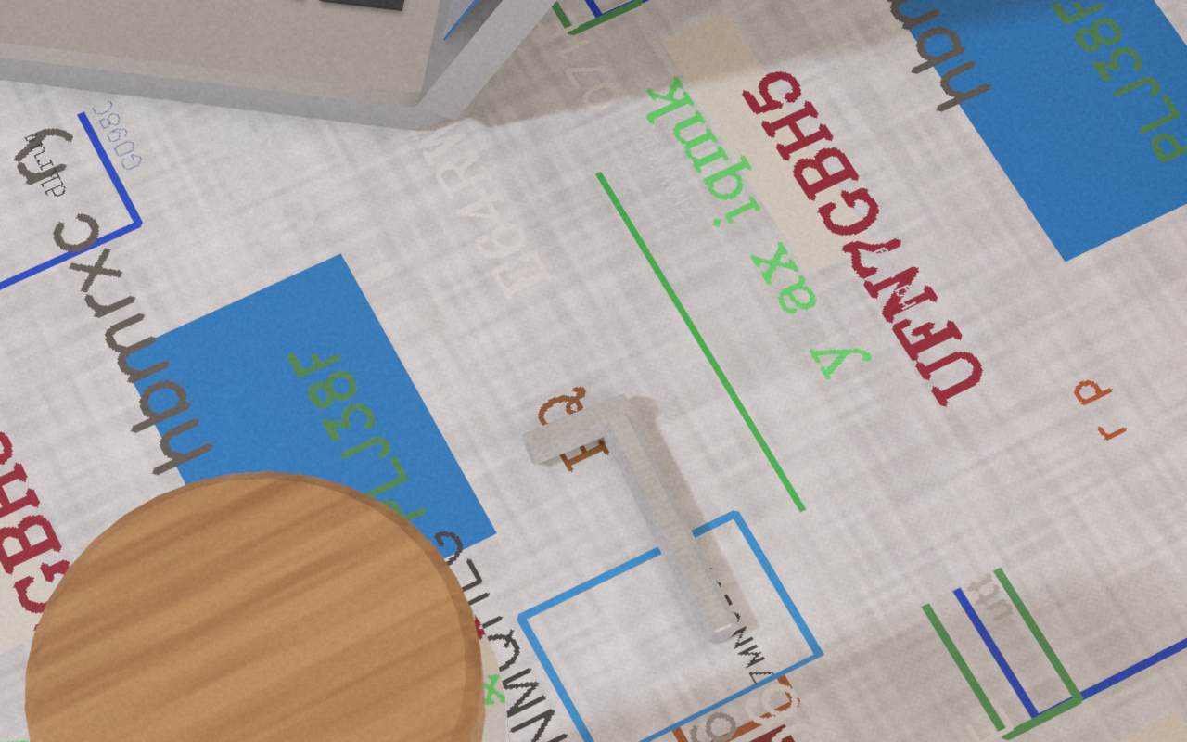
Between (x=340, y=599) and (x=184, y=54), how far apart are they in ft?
0.72

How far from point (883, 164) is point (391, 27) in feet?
0.32

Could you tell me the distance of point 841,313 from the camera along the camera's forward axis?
0.61 meters

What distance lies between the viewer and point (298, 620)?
42.4 cm

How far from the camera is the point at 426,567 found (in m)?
0.43

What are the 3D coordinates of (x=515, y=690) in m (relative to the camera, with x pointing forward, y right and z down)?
(0.575, -0.014, 0.056)

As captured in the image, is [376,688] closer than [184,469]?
Yes

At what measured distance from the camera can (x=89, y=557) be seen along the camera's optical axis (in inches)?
16.89

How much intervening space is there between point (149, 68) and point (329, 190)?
41mm

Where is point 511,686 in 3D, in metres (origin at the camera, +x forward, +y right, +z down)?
(0.575, -0.014, 0.055)

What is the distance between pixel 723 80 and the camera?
632 mm

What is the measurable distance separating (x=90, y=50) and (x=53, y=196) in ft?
0.09

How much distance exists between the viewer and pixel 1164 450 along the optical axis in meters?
0.59

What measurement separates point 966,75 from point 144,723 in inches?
10.58

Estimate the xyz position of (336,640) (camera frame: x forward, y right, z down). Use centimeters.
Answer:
(42.3, -3.3, 3.5)

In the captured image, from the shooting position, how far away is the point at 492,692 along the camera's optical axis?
439mm

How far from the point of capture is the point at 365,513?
0.43 meters

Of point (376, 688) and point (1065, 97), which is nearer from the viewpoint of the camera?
point (376, 688)

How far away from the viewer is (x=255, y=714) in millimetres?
419

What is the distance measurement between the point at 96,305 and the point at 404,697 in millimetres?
210
